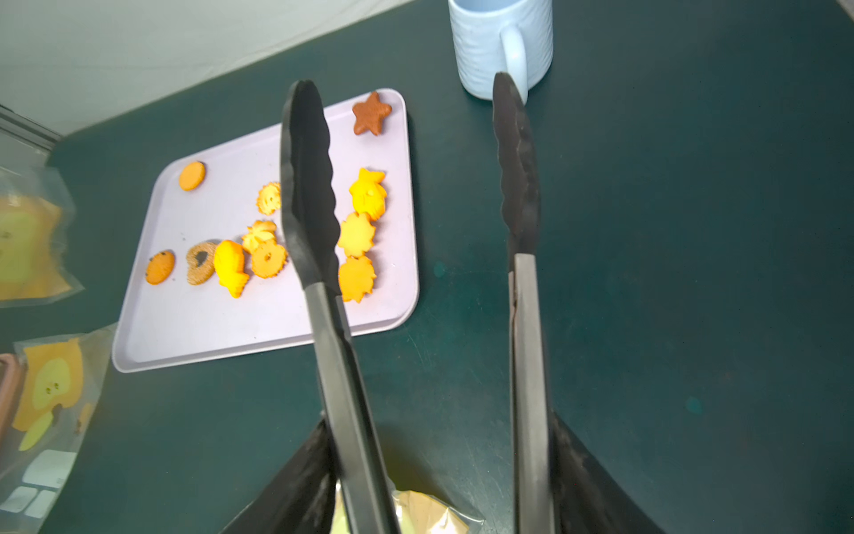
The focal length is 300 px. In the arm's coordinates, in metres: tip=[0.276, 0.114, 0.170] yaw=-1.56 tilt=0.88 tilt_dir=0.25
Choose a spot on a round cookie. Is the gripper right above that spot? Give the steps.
Round cookie: at (200, 254)
Where the gripper would land: (495, 406)
Offset right in the image ~ -0.351 m
Offset up in the image ~ 0.154 m
Image right, in the arm's axes = (cos(yaw), sin(yaw)) = (cos(-1.56), sin(-1.56)) = (0.011, -1.000)
Image up, in the arm's axes = (-sin(yaw), cos(yaw)) = (1.000, 0.011)
Move = offset right * image right + offset up * image up = -0.351 * (0.011, -1.000) + 0.154 * (1.000, 0.011) = (0.150, 0.353) m
Target = tip + move = (0.276, 0.114) + (0.150, 0.353) = (0.426, 0.467) m
Distance to move = sqrt(0.150**2 + 0.353**2) = 0.384 m
Lined up (within 0.02 m)? 0.384 >= 0.02, so no
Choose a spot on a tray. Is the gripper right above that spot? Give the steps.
Tray: at (182, 323)
Where the gripper would land: (495, 406)
Offset right in the image ~ -0.358 m
Offset up in the image ~ 0.076 m
Image right, in the arm's axes = (cos(yaw), sin(yaw)) = (cos(-1.56), sin(-1.56)) = (0.011, -1.000)
Image up, in the arm's axes = (-sin(yaw), cos(yaw)) = (1.000, 0.011)
Move = offset right * image right + offset up * image up = -0.358 * (0.011, -1.000) + 0.076 * (1.000, 0.011) = (0.072, 0.359) m
Target = tip + move = (0.276, 0.114) + (0.072, 0.359) = (0.348, 0.473) m
Distance to move = sqrt(0.072**2 + 0.359**2) = 0.366 m
Lined up (within 0.02 m)? 0.366 >= 0.02, so no
